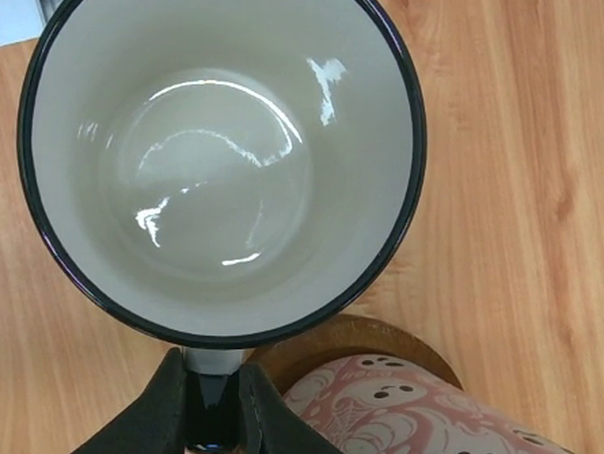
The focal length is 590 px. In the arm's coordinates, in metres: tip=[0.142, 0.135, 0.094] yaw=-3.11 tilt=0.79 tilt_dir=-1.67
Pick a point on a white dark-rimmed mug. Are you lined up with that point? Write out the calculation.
White dark-rimmed mug: at (221, 146)
Going straight down, the gripper lands at: (220, 374)
Error right in the picture ≈ -0.001 m
Error up in the picture ≈ 0.056 m
Picture right, in the arm's axes = (cos(yaw), sin(yaw)) = (cos(-3.11), sin(-3.11)) = (-1.000, -0.032)
Picture up, in the arm's axes = (-sin(yaw), cos(yaw)) = (0.032, -1.000)
Move = error right × picture right + error up × picture up = -0.001 × (-1.000, -0.032) + 0.056 × (0.032, -1.000) = (0.003, -0.056) m
Goal = tip + move = (0.142, 0.135) + (0.003, -0.056) = (0.145, 0.079) m
Length of the move = √(0.003² + (-0.056)²) = 0.056 m
Lined up (within 0.02 m)? 0.056 ≥ 0.02, so no
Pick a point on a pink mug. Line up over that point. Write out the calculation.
Pink mug: at (432, 411)
Going straight down, the gripper lands at: (220, 374)
Error right in the picture ≈ 0.057 m
Error up in the picture ≈ -0.011 m
Picture right, in the arm's axes = (cos(yaw), sin(yaw)) = (cos(-3.11), sin(-3.11)) = (-1.000, -0.032)
Picture up, in the arm's axes = (-sin(yaw), cos(yaw)) = (0.032, -1.000)
Move = error right × picture right + error up × picture up = 0.057 × (-1.000, -0.032) + (-0.011) × (0.032, -1.000) = (-0.057, 0.009) m
Goal = tip + move = (0.142, 0.135) + (-0.057, 0.009) = (0.085, 0.144) m
Length of the move = √((-0.057)² + 0.009²) = 0.058 m
Lined up before the move (within 0.02 m)? 0.058 ≥ 0.02, so no
